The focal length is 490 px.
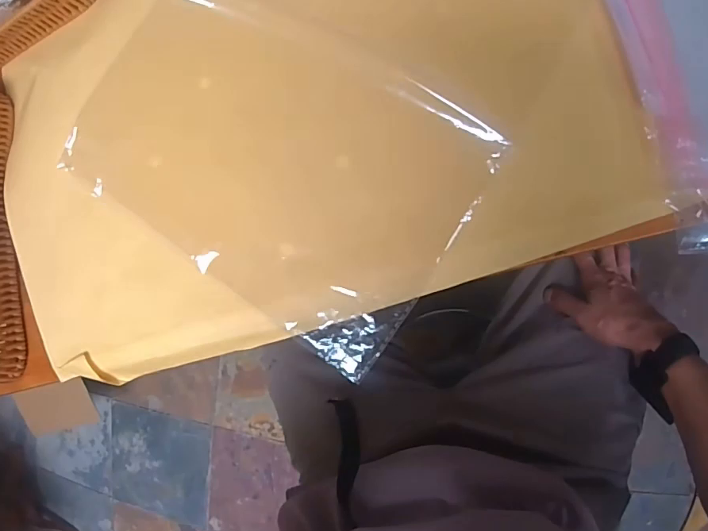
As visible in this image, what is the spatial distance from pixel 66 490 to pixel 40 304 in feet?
3.933

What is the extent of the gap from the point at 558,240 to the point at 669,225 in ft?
0.240

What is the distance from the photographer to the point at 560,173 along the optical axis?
0.256m

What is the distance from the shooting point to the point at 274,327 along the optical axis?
28.2cm

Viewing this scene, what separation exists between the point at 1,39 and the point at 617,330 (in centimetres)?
60.4

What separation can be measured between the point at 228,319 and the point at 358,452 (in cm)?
23.3

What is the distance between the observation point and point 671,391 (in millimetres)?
362

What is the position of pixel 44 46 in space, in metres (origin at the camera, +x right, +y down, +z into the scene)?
(-0.236, -0.184, 0.302)

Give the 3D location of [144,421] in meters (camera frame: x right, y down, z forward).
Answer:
(-0.514, 0.379, 1.081)

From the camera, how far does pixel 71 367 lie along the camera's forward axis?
0.294 m

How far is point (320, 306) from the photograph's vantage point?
10.91 inches

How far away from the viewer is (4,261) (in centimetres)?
30.1

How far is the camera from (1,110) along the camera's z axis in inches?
11.93

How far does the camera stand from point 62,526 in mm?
1109

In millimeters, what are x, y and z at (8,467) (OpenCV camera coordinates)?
(-1064, 608, 1136)

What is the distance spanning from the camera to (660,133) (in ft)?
0.755

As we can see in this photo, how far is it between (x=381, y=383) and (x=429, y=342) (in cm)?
52.1
